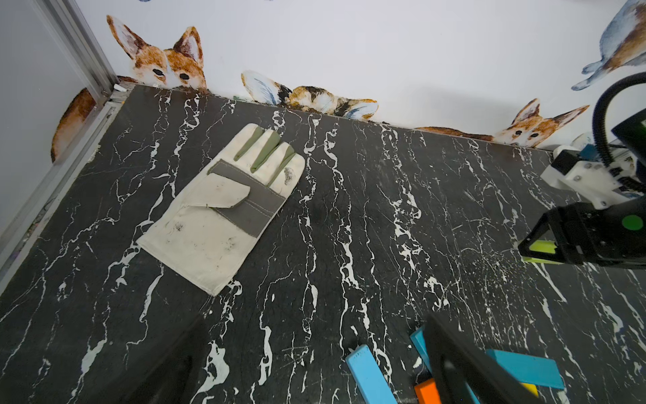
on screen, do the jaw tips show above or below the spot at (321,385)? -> Above.
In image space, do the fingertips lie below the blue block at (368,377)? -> No.
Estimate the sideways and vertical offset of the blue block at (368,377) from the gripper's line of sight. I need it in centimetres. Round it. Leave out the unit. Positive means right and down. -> +6, +19
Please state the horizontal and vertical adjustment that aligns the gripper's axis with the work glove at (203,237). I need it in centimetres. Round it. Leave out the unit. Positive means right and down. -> -15, +9
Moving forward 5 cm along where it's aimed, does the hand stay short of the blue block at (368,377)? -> Yes.
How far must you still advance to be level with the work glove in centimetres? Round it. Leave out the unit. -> 18
